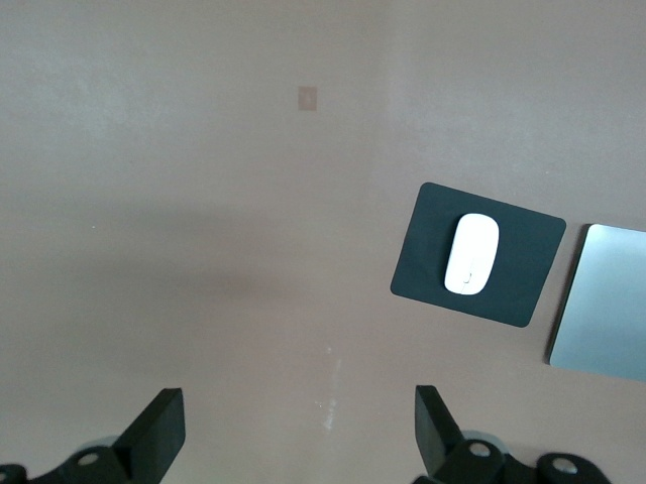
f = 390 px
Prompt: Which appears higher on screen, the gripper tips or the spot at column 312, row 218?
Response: The spot at column 312, row 218.

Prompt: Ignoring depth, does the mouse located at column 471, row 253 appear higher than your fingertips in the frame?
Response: Yes.

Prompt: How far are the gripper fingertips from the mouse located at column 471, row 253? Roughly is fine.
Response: ~16in.

